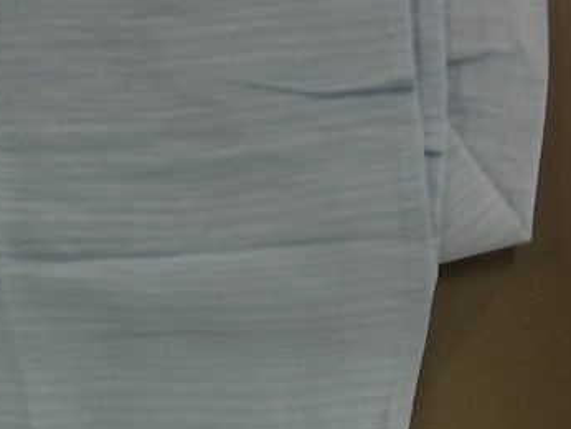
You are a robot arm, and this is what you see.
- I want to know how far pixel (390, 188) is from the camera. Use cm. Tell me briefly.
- Close to 27.6 cm.
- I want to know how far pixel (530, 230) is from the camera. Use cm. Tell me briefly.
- Close to 27.3 cm.
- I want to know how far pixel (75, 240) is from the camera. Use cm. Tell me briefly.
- Close to 27.5 cm.
